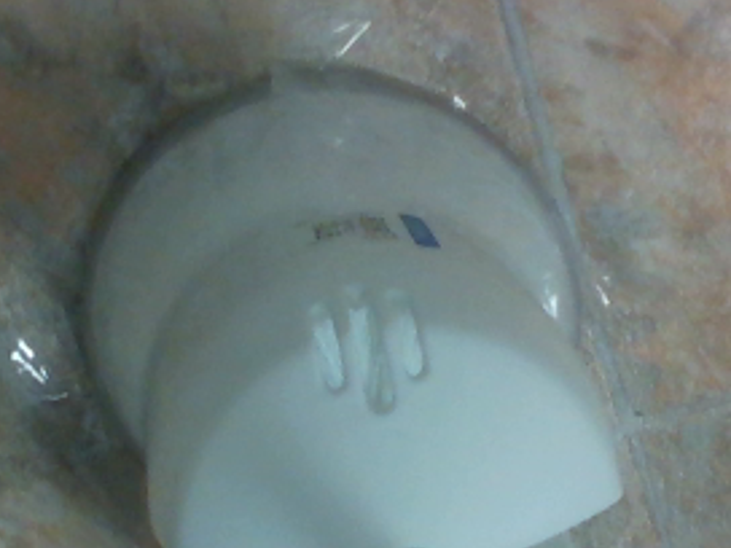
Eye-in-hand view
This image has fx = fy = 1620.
**What is the direct line distance between the surface at (146,321) and the small white brush holder at pixel (364,355) (centimeters)?**
10.5

**How far is the surface at (431,527) from where the picture was taken (centimeters)?**
28.7

**Which sits closer to the camera, the surface at (22,358) or the surface at (213,312), in this frame?**
surface at (213,312)

**Give me the depth of the surface at (146,321). Report lengths in centimeters.**
39.1

**What's nearer the camera in this picture, the surface at (342,9) or the small white brush holder at pixel (364,355)?**
small white brush holder at pixel (364,355)

**I want to know how far the surface at (283,500) is from the camera. Report lengths in centimeters.**
29.4

**Measure the surface at (283,500) to the surface at (213,312), straight line. Report lengths in centimeters.**
5.7

